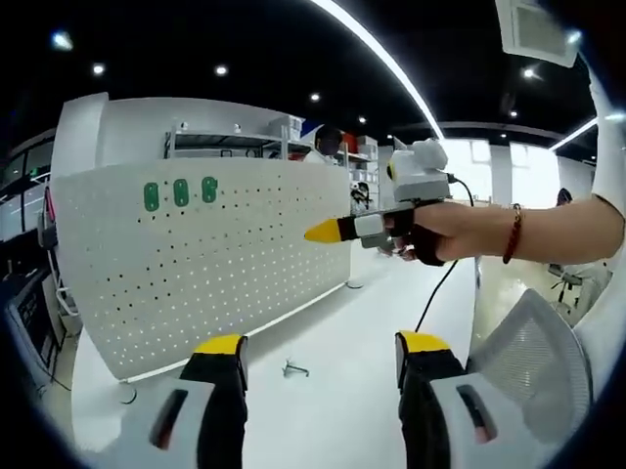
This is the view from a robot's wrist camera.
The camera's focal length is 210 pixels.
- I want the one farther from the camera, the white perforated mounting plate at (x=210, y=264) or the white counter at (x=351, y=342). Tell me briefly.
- Looks like the white counter.
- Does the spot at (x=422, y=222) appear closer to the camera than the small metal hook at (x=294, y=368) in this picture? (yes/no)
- Yes.
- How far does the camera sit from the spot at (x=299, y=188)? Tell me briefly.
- About 46.9 cm from the camera.
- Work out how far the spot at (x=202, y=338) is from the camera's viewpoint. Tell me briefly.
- Depth: 32.5 cm.
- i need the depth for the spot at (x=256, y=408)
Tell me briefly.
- Looks like 22.5 cm.
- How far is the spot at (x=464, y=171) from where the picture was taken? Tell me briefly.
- Estimated at 433.5 cm.
